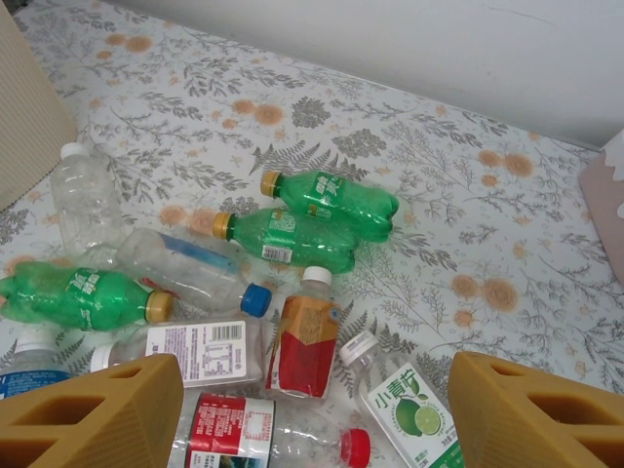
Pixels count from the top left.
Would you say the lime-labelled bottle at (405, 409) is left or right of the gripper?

right

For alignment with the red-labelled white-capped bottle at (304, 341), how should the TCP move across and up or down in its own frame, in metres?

left 0.008, down 0.171

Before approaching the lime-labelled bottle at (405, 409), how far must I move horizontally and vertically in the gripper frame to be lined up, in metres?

right 0.082, down 0.222

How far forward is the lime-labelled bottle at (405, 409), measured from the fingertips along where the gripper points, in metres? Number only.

0.168

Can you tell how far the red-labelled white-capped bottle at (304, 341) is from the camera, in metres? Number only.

0.350

